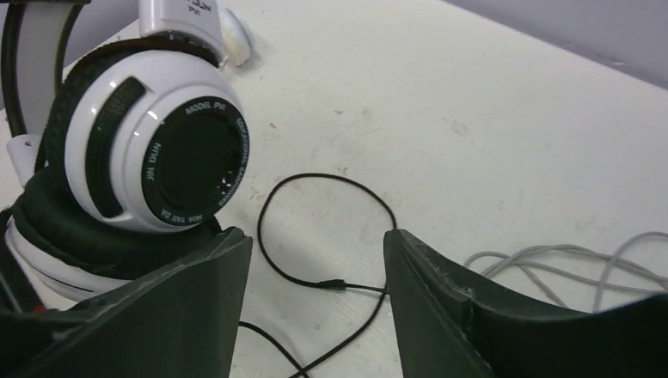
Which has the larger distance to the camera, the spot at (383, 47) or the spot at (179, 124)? the spot at (383, 47)
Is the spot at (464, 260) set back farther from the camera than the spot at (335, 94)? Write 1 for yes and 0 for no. 0
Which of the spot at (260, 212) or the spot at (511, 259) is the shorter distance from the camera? the spot at (511, 259)
